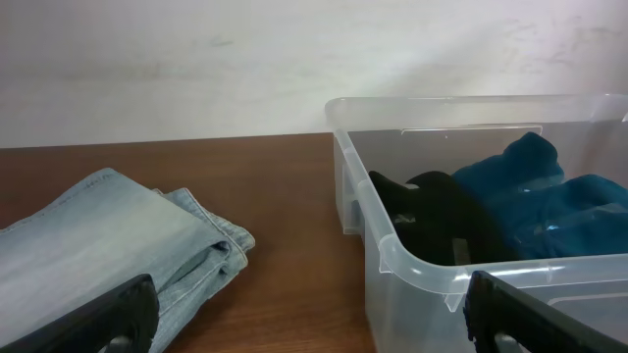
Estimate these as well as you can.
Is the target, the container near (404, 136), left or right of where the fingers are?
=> Confirmed: right.
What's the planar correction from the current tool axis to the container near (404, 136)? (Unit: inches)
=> Shift 4.4 inches right and 2.2 inches down.
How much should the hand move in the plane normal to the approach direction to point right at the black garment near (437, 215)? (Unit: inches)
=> Shift 4.6 inches right and 3.7 inches down.
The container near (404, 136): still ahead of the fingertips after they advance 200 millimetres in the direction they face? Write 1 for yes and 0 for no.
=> 1
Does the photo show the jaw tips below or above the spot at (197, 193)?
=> In the photo, the jaw tips are below the spot at (197, 193).
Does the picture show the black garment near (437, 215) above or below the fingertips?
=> The black garment near (437, 215) appears above the fingertips in the picture.
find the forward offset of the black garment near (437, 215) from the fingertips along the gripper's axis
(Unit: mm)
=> Close to 187 millimetres.
